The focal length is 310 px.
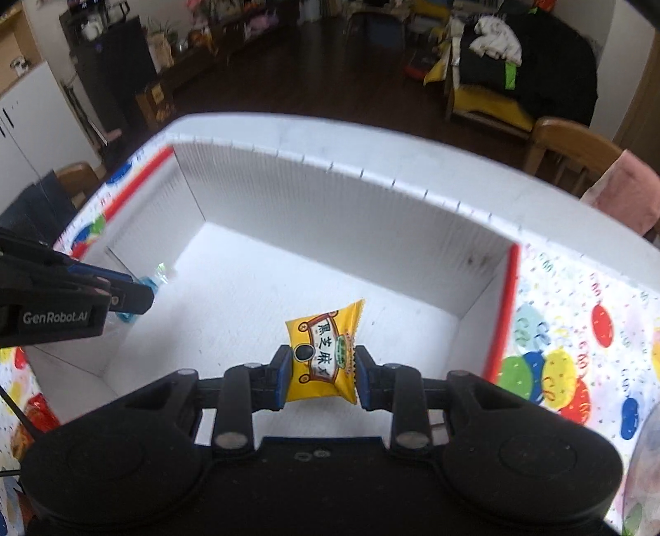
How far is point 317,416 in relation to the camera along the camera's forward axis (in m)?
0.212

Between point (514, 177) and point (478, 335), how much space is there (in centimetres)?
28.8

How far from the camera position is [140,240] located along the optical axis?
9.24 inches

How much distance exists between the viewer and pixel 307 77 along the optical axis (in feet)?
6.559

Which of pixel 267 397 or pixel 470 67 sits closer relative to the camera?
pixel 267 397

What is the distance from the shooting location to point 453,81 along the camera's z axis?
4.317 ft

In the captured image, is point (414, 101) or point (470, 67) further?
point (414, 101)

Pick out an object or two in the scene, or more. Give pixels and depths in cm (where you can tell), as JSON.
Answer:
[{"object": "blue candy", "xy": [159, 276], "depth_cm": 27.5}, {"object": "yellow snack packet", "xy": [324, 351], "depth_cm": 14.7}, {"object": "clear plastic bag", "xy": [644, 466]}, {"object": "balloon-print tablecloth", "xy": [578, 342], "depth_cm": 21.9}, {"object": "red-orange wrapper", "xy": [35, 421]}]

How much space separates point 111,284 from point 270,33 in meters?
4.070

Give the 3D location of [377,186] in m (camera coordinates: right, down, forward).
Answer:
(0.033, -0.058, 0.182)

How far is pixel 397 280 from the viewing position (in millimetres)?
244

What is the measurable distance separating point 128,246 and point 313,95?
2029 millimetres

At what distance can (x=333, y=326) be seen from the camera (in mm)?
153

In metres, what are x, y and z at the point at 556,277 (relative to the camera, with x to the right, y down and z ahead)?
(0.245, -0.004, 0.256)

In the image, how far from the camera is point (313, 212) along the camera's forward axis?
0.746 ft

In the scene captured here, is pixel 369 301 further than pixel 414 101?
No

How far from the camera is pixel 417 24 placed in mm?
2585

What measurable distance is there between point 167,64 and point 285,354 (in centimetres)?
264.3
